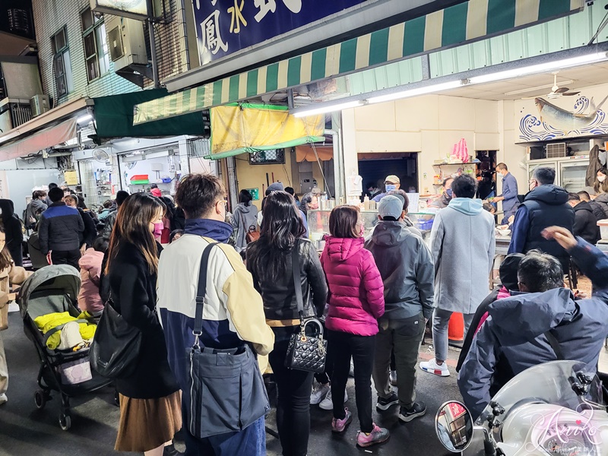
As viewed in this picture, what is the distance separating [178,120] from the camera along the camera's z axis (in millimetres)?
6934

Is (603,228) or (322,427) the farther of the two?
(603,228)

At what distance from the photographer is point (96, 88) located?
11539 mm

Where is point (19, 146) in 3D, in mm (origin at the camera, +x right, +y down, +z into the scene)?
(-5754, -1652, 8523)

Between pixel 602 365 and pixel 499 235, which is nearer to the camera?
pixel 602 365

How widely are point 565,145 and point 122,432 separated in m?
13.7

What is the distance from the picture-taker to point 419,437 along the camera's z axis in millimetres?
3527

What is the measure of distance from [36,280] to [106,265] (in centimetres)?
196

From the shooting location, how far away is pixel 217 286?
214 cm

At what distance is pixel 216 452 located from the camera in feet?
7.51

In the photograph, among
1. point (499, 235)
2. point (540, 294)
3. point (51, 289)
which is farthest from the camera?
point (499, 235)

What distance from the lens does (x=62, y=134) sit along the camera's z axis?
22.7 feet

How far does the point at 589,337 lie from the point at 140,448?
2.83 meters

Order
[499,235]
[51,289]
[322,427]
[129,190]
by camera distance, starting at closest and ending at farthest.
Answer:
[322,427], [51,289], [499,235], [129,190]

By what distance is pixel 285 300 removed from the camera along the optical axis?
2.98m

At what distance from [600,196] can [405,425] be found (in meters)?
6.21

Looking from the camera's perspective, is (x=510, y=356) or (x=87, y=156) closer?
(x=510, y=356)

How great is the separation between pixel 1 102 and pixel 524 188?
18.0 meters

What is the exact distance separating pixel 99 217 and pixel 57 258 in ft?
8.69

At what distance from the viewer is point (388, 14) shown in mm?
3670

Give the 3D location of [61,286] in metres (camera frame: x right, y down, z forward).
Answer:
(-2.81, 0.67, 4.88)

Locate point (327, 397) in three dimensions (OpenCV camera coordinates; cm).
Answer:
(24, 168, 418)

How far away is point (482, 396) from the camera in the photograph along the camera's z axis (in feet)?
7.02
